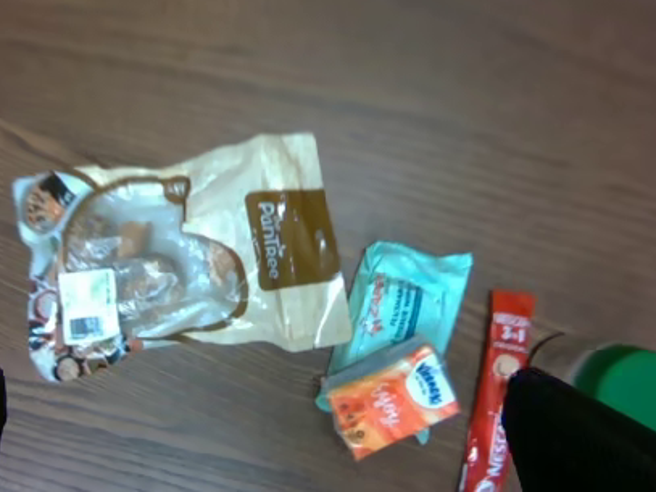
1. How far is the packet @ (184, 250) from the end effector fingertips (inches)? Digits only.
11.1
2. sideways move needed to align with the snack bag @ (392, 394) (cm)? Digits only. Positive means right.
8.4
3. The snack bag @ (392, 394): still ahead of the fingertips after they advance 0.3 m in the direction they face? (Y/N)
N
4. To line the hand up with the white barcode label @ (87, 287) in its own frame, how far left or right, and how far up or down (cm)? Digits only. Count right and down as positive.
(-11.8, 13.3)
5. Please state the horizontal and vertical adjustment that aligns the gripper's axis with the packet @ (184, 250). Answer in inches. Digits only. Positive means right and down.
(-2.1, 4.6)
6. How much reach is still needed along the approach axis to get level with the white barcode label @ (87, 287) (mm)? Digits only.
229
